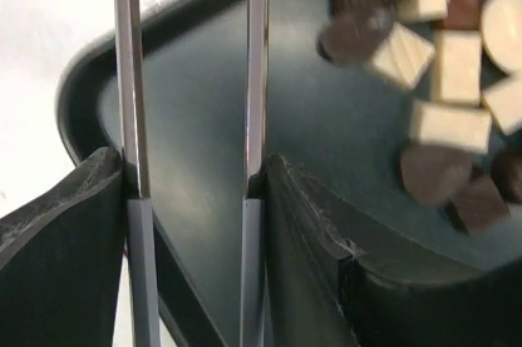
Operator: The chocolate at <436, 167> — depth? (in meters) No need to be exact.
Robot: 0.26 m
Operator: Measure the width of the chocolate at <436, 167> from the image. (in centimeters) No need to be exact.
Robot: 3 cm
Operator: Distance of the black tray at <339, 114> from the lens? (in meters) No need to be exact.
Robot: 0.28 m
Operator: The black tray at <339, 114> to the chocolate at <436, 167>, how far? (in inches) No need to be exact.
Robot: 2 in
